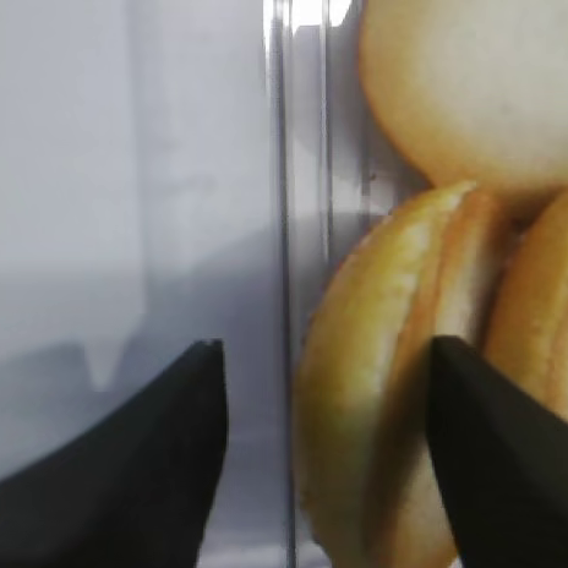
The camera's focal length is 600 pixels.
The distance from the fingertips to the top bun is 8.8cm.
